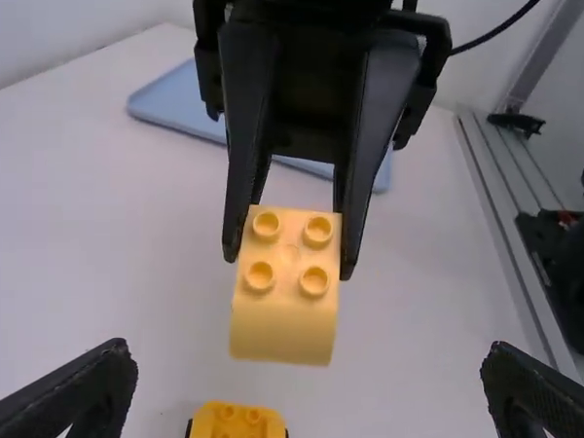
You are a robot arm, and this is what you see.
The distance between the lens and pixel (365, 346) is 31.7 cm.
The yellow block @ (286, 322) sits 11.0 cm from the camera.
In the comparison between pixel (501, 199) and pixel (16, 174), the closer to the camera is pixel (16, 174).
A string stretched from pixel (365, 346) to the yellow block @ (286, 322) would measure 23.0 cm.
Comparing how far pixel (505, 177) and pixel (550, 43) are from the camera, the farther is pixel (550, 43).
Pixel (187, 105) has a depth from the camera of 56.2 cm.
